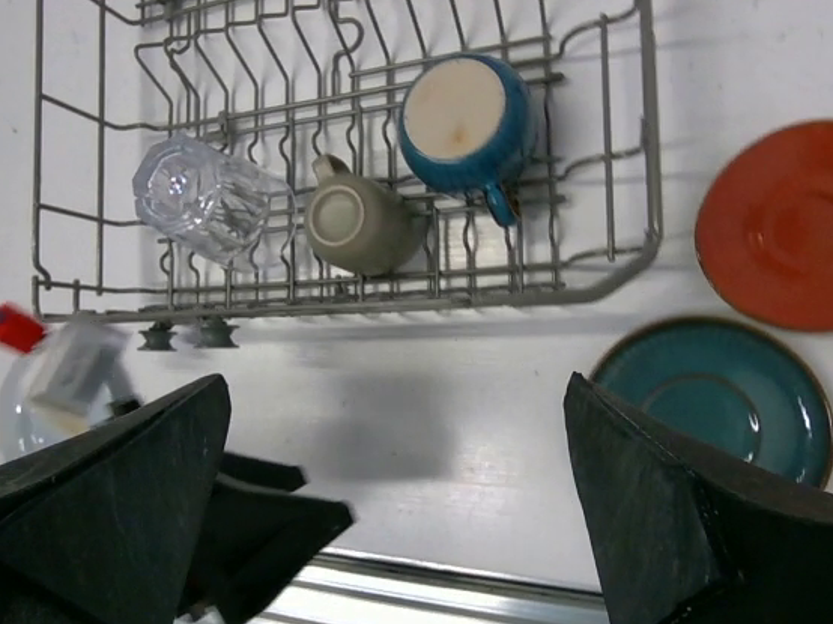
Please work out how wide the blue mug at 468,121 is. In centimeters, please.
roughly 8.2 cm
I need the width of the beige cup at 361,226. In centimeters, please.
roughly 7.7 cm
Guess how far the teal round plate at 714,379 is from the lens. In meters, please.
roughly 0.355 m
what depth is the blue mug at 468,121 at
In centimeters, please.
roughly 34.1 cm
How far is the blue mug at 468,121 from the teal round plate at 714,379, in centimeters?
roughly 21.4 cm
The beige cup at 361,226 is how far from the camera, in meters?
roughly 0.371 m
